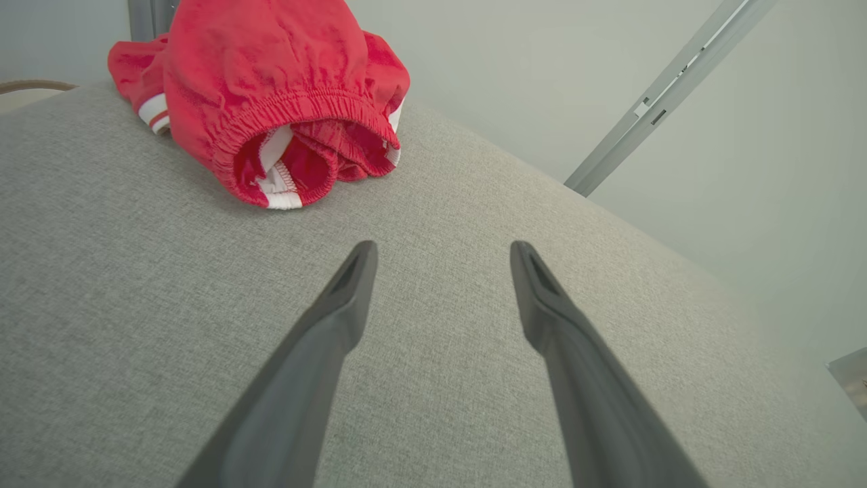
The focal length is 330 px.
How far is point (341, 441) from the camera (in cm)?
15.9
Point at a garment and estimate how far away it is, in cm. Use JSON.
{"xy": [275, 85], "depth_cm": 18.4}
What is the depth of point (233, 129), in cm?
17.5
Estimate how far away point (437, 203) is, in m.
0.30
